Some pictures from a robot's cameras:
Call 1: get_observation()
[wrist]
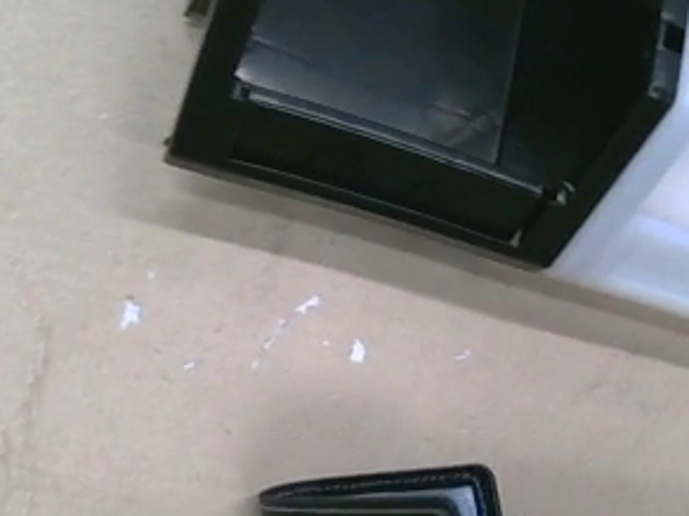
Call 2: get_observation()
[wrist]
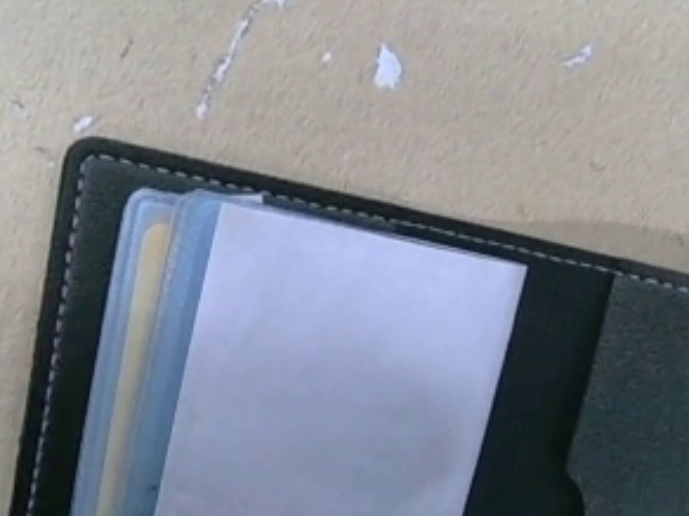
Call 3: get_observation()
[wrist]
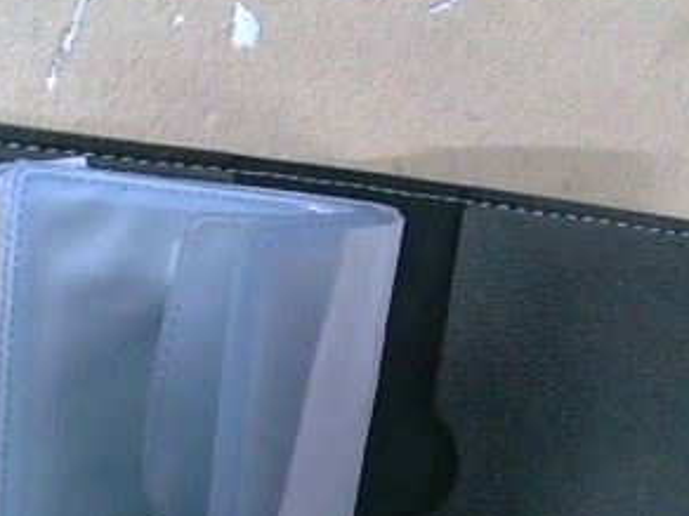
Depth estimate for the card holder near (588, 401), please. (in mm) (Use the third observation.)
about 158 mm
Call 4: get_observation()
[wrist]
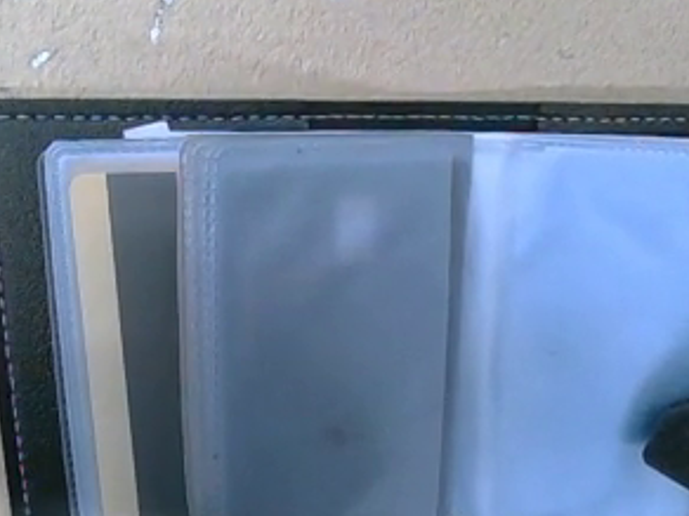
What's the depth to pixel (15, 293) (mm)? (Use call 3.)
about 144 mm
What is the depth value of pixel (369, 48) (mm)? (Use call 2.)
about 168 mm
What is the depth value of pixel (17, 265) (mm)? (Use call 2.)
about 159 mm
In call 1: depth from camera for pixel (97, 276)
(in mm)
about 265 mm
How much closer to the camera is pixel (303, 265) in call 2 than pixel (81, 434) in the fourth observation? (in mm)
27 mm
